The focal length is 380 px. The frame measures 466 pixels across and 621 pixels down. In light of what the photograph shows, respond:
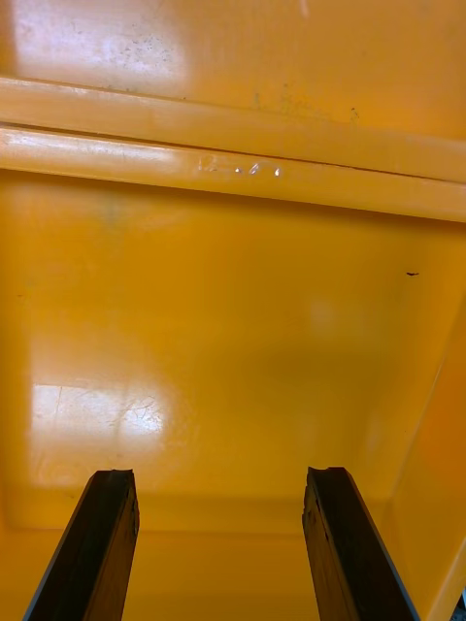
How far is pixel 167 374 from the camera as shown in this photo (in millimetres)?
244

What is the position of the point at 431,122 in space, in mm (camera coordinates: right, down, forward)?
(111, -96, 201)

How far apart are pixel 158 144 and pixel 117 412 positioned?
179 mm

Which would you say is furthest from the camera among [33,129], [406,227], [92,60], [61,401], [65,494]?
[65,494]

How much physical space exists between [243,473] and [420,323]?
0.162m

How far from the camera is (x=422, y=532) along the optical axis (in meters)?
0.265

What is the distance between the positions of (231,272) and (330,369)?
95 mm

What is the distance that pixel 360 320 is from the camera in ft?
0.795

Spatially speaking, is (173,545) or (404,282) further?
(173,545)

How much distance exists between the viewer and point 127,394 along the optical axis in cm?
24.7

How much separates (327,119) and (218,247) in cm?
8.8

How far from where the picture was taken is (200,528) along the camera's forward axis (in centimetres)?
29.4

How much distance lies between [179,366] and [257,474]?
0.354 ft

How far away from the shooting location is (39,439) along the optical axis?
0.835 ft

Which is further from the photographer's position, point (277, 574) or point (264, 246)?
point (277, 574)

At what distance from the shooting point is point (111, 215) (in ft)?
0.679

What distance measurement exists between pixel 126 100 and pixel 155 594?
30.4cm

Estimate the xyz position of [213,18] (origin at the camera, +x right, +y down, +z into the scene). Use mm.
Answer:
(-5, -134, 178)

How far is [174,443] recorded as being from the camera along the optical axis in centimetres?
26.3

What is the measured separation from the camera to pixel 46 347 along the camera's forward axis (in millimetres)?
231

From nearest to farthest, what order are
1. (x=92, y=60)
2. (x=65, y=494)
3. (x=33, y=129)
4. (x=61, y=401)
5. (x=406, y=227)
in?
(x=33, y=129) < (x=92, y=60) < (x=406, y=227) < (x=61, y=401) < (x=65, y=494)

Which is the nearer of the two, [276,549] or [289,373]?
[289,373]

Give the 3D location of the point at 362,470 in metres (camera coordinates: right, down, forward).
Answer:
(0.105, 0.127, 0.286)
